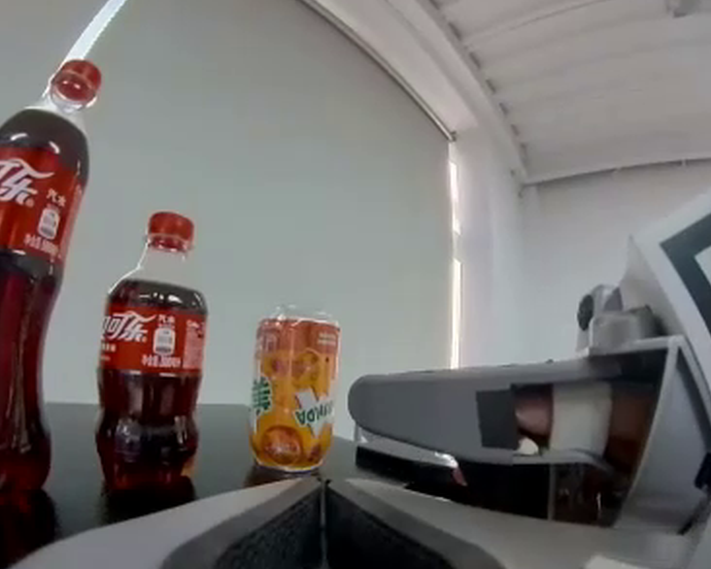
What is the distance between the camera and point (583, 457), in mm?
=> about 71 mm
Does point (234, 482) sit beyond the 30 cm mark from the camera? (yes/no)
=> no
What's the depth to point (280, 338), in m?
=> about 0.194 m
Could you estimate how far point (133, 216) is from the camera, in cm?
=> about 52.1 cm
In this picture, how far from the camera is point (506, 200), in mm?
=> about 1964 mm
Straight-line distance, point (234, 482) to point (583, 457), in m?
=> about 0.179 m
